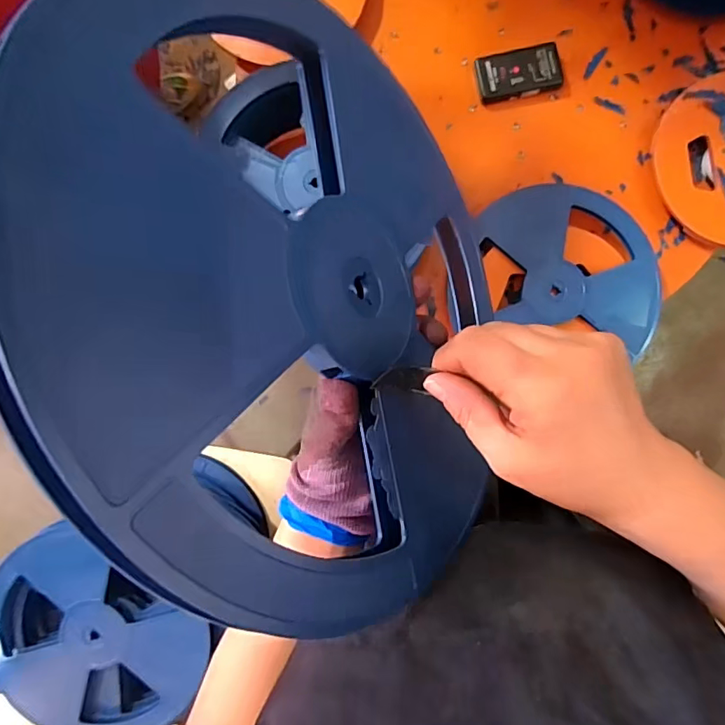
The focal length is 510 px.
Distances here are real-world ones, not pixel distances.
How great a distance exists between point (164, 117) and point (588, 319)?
0.676 meters

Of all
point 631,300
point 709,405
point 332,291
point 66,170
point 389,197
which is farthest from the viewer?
point 709,405

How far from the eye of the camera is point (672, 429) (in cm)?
120.3

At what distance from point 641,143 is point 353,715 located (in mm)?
858

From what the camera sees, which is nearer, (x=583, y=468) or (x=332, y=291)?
(x=583, y=468)

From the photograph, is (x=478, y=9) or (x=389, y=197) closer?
(x=389, y=197)

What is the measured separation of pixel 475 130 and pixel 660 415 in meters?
0.860

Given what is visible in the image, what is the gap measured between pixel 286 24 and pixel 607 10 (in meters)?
0.768

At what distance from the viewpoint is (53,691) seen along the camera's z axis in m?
0.799

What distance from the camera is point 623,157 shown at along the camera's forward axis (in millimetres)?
775

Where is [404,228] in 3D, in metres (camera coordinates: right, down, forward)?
(0.028, -0.085, 0.321)

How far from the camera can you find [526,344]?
0.225 meters

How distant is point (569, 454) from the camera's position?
221 millimetres

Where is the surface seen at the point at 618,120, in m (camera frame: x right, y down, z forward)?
(0.411, -0.387, 0.771)

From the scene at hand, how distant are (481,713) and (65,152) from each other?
0.260 meters

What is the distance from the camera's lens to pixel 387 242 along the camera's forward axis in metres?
0.303

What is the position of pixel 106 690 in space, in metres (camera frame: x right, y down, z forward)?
(-0.370, 0.481, 0.814)

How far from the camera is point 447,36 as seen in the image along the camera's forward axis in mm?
808

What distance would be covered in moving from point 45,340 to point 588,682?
0.242 metres

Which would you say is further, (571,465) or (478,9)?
(478,9)

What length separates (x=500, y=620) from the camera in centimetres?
24.6

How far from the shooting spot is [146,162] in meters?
0.199

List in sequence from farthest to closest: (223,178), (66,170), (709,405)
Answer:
(709,405)
(223,178)
(66,170)
